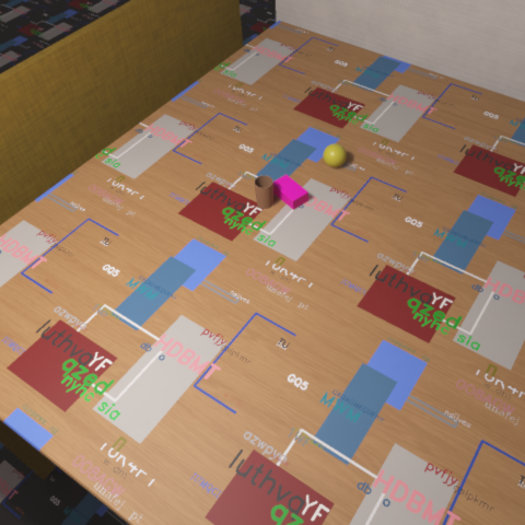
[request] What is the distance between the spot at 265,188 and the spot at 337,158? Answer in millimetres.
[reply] 161 mm
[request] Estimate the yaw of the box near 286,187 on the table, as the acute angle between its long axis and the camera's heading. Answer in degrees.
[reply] 34 degrees
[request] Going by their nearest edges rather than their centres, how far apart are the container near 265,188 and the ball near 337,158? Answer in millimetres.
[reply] 125 mm
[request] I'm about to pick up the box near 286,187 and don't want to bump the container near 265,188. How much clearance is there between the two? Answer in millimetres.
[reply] 11 mm
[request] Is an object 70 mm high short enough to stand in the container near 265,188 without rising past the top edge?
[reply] no
